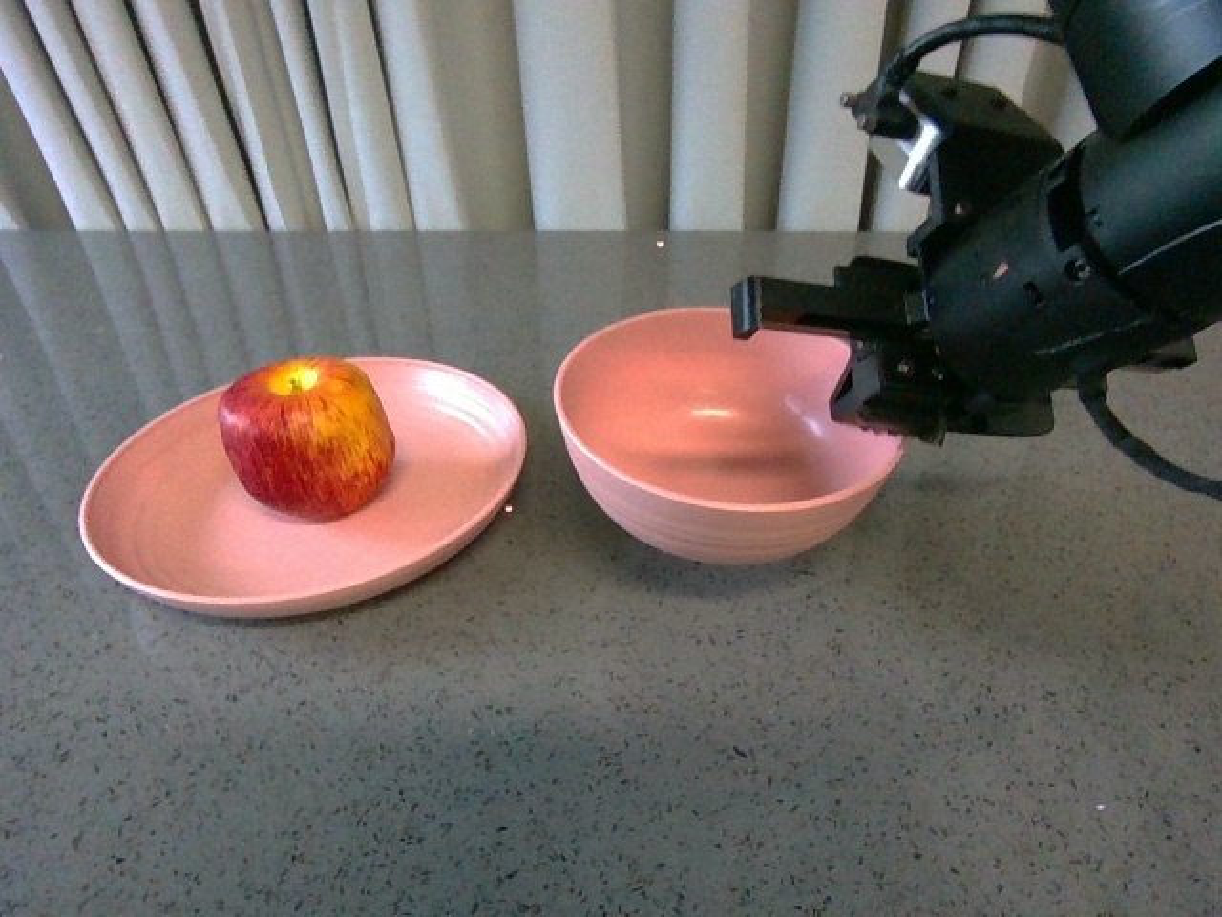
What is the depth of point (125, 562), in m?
0.312
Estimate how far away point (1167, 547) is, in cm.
34.1
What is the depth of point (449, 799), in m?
0.239
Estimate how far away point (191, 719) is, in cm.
26.4
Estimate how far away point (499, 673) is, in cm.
28.1
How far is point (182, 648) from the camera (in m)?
0.290
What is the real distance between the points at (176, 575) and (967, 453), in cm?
38.7
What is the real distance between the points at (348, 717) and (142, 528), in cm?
15.1
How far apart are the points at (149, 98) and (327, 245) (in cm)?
17.9
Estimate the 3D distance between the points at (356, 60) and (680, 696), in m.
0.583
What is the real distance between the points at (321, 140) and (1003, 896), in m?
0.691
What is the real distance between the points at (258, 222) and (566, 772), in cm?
64.4
